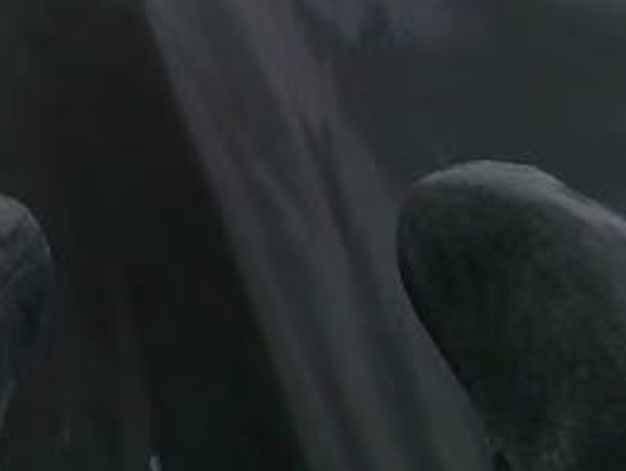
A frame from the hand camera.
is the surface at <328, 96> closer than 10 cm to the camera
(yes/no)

No.

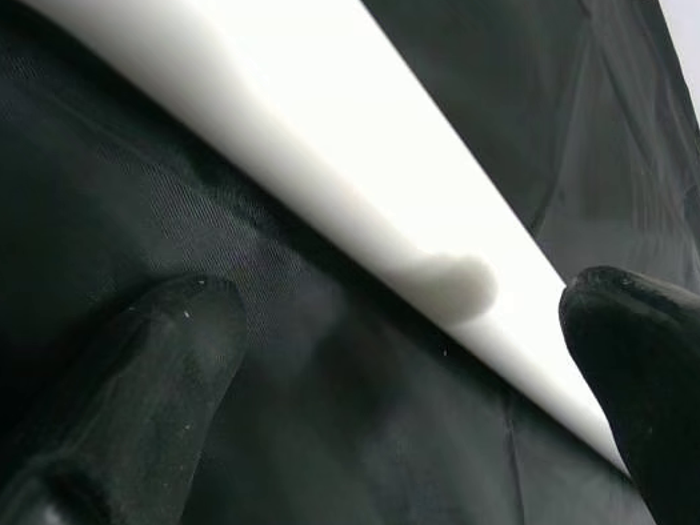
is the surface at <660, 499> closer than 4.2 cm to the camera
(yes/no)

No.

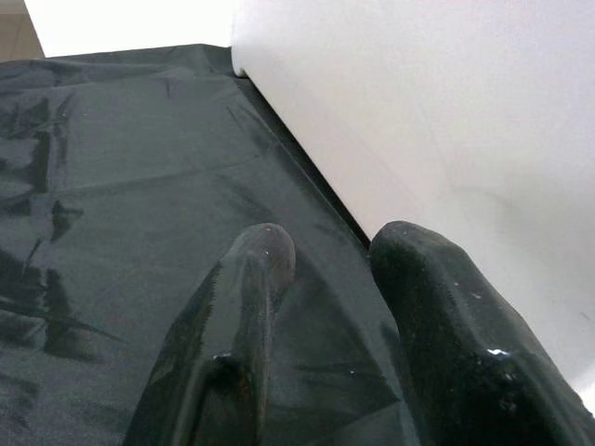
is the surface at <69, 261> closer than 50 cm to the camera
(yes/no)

Yes.

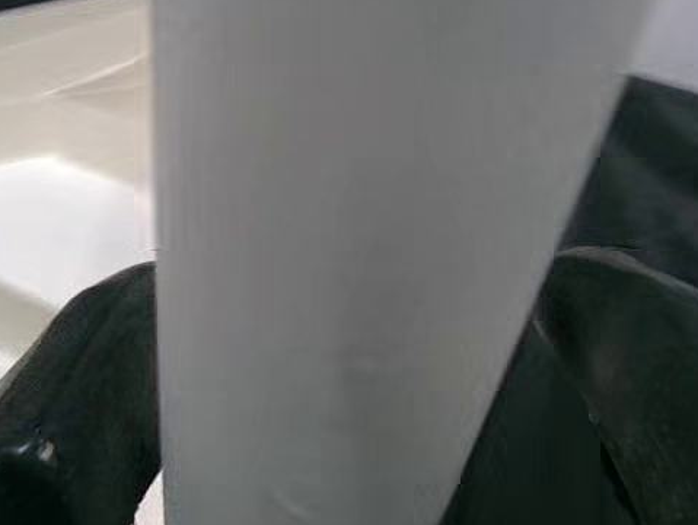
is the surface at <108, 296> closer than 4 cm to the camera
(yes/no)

No.

